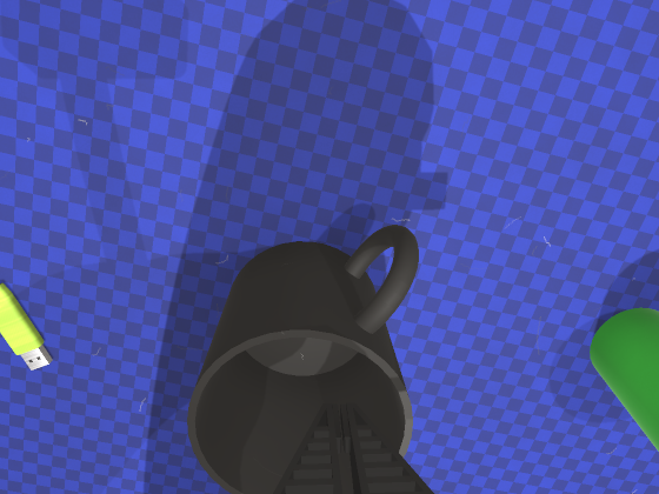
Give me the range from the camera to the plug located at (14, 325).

25.5 cm.

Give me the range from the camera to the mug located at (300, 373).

27.6 cm.

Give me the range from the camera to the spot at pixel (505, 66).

22.7 cm.

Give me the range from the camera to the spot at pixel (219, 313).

26.5 cm.

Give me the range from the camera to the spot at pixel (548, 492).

32.1 cm.

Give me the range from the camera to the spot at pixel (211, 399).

20.3 cm.

